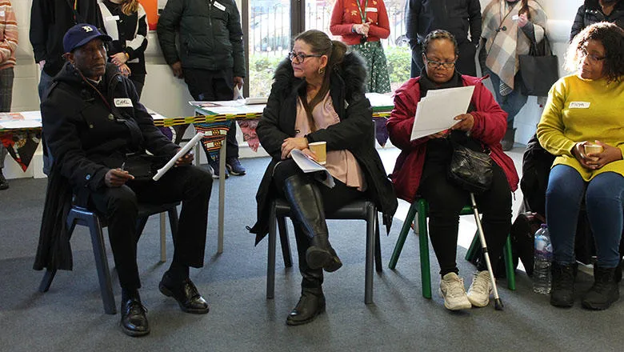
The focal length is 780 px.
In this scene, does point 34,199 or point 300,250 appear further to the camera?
point 34,199

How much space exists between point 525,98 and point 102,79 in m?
4.34

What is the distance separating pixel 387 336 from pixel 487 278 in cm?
59

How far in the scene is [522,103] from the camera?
6602 millimetres

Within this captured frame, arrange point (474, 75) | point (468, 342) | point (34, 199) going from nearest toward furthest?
point (468, 342) → point (34, 199) → point (474, 75)

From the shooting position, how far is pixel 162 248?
3.67m

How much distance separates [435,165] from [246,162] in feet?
9.79

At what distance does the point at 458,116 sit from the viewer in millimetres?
3148

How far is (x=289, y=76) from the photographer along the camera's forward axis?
3264 mm

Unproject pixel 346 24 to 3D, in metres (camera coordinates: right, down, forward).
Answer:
(0.27, -1.16, 5.95)

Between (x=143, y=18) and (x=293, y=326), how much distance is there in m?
3.14

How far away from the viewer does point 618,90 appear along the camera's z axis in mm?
3230

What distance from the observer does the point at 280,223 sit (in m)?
3.47

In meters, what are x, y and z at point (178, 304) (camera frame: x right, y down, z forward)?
(-0.54, 0.51, 3.11)

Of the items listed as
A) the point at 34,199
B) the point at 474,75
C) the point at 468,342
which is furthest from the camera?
the point at 474,75

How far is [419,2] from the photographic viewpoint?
604 centimetres

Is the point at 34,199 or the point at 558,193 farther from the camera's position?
the point at 34,199

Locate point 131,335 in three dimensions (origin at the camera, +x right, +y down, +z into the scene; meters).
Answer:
(-0.65, 0.58, 2.81)

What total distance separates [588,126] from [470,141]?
0.49 m

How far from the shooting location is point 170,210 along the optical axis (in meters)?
3.34

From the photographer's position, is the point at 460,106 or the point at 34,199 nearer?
the point at 460,106

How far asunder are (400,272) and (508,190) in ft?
2.11

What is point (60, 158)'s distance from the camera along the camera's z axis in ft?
9.74
